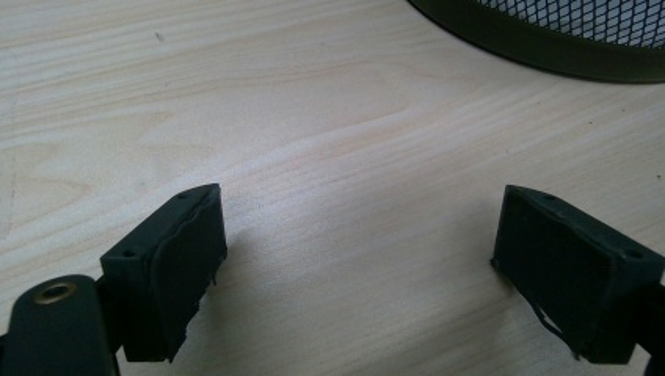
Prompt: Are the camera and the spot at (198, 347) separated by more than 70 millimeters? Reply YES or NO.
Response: YES

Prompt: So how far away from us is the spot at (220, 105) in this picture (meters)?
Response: 0.128

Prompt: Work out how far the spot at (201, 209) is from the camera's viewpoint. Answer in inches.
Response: 3.0

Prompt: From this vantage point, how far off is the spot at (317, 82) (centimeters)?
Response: 13.4

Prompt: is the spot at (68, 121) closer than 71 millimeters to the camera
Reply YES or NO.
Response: NO

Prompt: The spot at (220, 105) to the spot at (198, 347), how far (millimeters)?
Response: 83

